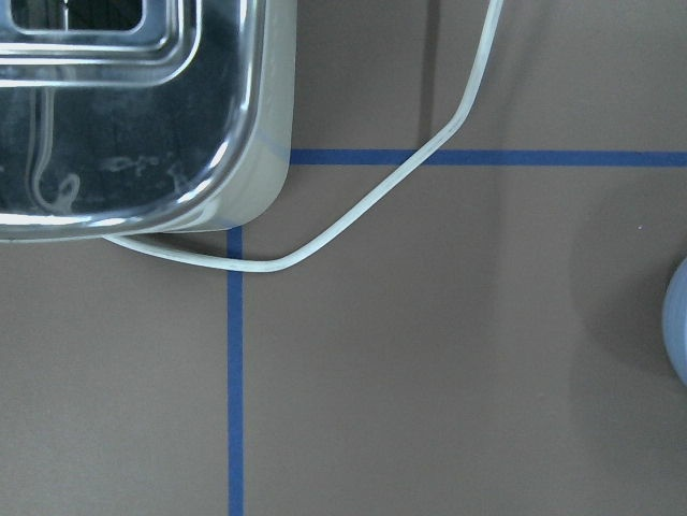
### How distant is point (578, 493) from point (63, 335), in mm?
366

### What is the distance between the camera and point (276, 297), in mm?
329

### How far back from the lens is point (517, 312), in mm?
337

### How far away from the viewer does point (485, 167) sit, in mm?
329

